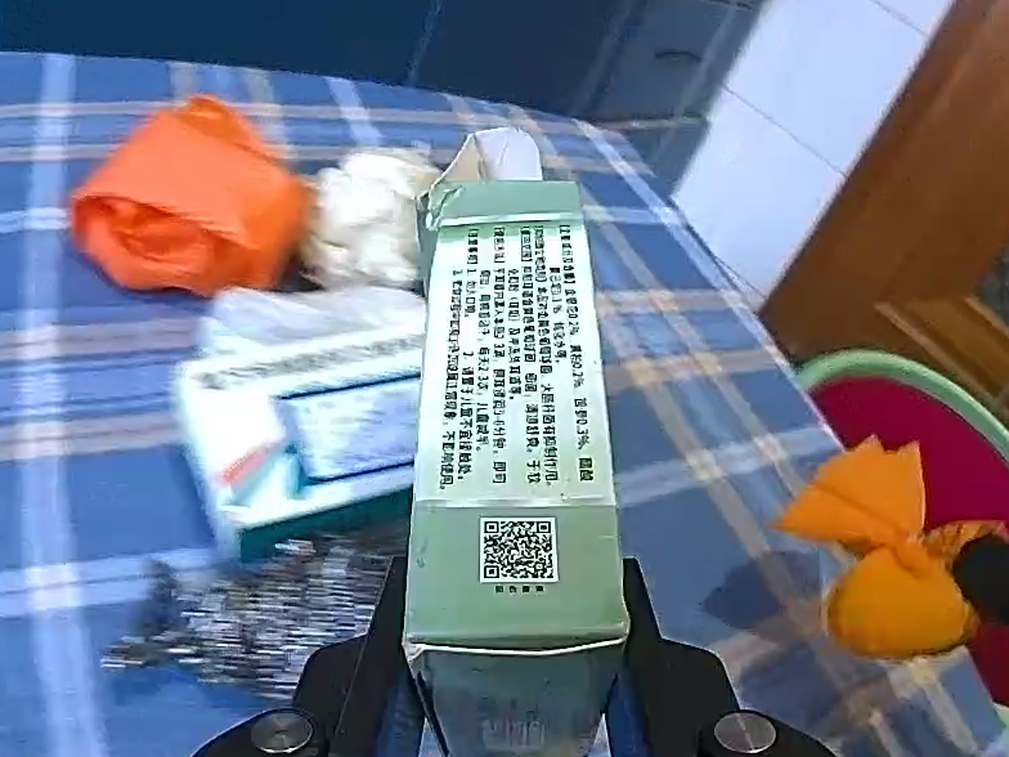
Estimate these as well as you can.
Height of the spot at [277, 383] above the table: 0.037 m.
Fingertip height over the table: 0.076 m.
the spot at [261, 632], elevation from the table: 0.018 m.
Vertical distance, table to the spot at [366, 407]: 0.037 m.
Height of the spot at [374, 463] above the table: 0.036 m.
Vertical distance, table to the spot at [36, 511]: 0.000 m.
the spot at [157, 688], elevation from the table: 0.000 m.
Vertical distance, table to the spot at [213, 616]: 0.016 m.
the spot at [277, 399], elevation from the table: 0.037 m.
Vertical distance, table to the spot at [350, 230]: 0.034 m.
